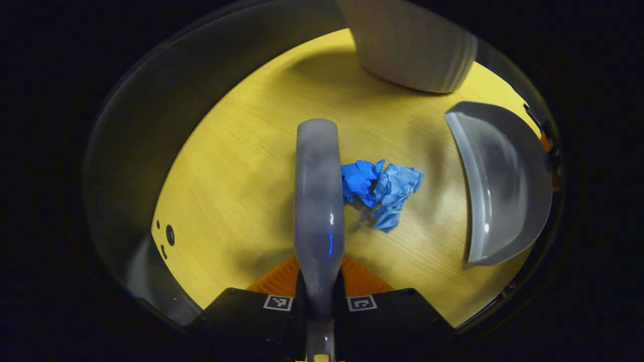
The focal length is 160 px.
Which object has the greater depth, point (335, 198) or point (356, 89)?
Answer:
Point (356, 89).
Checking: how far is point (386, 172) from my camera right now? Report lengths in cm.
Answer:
13.2 centimetres.
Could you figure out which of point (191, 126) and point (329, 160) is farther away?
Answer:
Point (191, 126).
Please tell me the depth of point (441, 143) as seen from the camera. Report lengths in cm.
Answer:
14.2 centimetres.
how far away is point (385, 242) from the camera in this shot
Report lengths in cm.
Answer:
13.7 centimetres.
